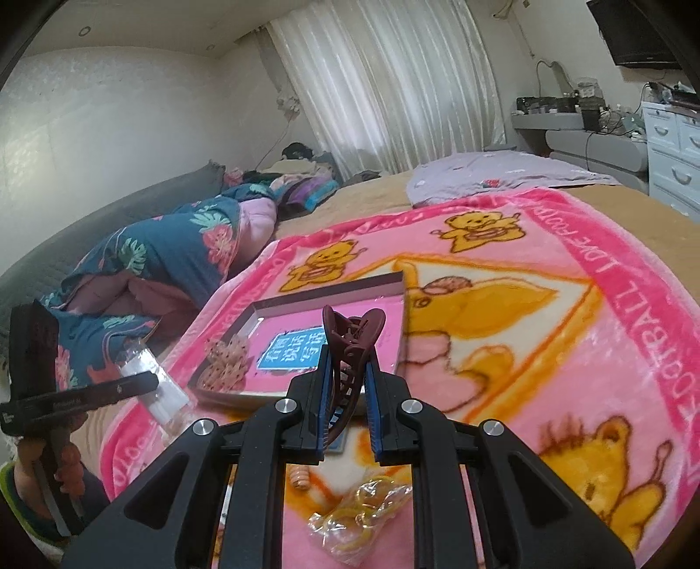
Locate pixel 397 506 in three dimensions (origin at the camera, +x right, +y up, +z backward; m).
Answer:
(0.037, -0.162, -0.148)

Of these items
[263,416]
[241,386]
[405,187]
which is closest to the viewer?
[263,416]

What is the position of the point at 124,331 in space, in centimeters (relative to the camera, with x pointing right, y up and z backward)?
(-52.6, -10.4, -46.7)

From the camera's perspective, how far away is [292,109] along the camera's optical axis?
7.845 ft

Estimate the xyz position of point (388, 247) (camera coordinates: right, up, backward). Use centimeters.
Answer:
(9.4, 9.1, -60.1)

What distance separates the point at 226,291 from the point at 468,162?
1.36 metres

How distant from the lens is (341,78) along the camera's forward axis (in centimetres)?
212.5

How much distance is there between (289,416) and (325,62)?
307.4 centimetres

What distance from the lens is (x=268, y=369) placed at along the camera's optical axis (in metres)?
0.36

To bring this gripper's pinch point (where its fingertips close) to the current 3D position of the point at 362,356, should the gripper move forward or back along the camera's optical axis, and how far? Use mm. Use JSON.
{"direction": "back", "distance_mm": 21}

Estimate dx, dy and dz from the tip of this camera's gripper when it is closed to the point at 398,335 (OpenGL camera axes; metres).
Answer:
(0.065, -0.025, -0.208)

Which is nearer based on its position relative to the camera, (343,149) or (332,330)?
(332,330)

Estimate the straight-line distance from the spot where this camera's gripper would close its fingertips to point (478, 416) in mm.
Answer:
159

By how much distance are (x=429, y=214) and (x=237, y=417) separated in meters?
0.64

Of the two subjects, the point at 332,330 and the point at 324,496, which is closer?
the point at 332,330

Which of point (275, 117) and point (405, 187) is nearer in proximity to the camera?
point (405, 187)

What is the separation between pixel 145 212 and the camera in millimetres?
1268

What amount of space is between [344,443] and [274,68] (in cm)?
331.5

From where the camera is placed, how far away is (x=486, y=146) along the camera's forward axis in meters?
2.20

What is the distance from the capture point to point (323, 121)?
7.928ft

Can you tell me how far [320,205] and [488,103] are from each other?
85.79 inches

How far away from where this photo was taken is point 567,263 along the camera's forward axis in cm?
31.4

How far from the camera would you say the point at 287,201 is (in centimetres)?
137.1

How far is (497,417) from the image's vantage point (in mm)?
191

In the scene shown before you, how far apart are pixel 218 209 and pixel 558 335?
34.89 inches

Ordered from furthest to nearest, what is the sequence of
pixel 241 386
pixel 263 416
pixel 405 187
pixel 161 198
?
pixel 161 198
pixel 405 187
pixel 241 386
pixel 263 416

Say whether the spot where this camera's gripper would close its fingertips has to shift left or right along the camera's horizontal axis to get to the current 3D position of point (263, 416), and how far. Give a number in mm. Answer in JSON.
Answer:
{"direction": "left", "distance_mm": 26}
